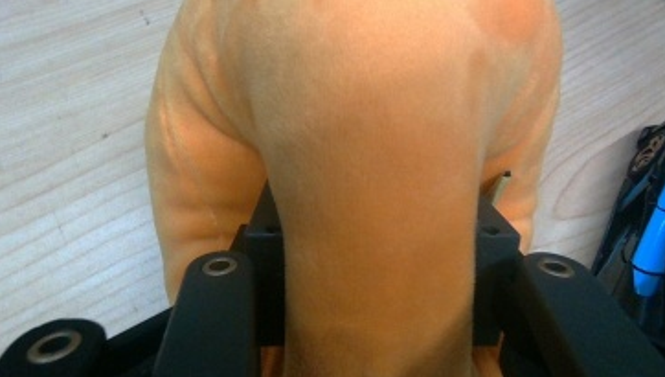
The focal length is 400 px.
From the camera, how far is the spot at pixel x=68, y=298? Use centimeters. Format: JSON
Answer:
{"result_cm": 14.9}
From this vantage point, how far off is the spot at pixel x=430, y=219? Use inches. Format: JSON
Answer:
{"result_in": 2.7}
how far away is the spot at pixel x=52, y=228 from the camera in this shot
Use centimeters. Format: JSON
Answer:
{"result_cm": 16.0}
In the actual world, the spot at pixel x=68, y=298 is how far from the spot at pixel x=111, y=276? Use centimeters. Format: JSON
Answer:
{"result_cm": 1.7}
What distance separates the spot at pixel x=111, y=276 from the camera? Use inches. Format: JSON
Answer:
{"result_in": 6.0}
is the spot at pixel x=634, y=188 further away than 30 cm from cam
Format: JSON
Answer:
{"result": false}
